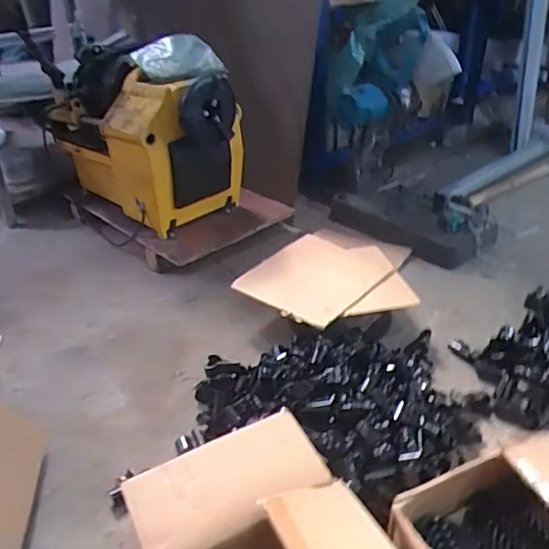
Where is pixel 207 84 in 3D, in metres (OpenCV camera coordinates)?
(-0.162, -0.454, 1.300)

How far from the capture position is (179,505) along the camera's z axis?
707 millimetres

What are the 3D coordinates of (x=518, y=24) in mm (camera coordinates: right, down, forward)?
(1071, -1094, 2380)

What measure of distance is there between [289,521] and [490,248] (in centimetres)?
105.3

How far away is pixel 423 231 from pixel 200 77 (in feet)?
2.368

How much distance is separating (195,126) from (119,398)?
2.173 ft

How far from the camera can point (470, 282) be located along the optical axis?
1.440 meters

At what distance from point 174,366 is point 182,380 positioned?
51 millimetres

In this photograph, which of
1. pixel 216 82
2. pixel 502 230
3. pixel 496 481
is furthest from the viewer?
pixel 502 230

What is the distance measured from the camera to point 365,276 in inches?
47.49

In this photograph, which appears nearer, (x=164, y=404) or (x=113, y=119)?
(x=164, y=404)

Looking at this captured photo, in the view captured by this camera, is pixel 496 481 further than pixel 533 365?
No

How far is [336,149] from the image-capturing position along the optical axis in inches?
70.93

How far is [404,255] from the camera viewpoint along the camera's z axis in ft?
4.847

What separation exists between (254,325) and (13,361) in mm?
530

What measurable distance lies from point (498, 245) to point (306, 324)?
26.97 inches

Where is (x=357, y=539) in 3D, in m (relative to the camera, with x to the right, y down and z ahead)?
(0.103, 0.329, 0.674)

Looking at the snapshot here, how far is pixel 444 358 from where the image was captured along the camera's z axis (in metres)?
1.152

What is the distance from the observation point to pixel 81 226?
1641mm

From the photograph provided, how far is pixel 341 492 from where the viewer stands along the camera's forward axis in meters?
0.739

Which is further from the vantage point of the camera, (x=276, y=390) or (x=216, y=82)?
(x=216, y=82)

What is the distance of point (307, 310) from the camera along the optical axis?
3.614 ft

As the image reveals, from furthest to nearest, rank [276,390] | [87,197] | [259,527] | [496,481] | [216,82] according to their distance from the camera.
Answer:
[87,197] > [216,82] > [276,390] > [496,481] > [259,527]
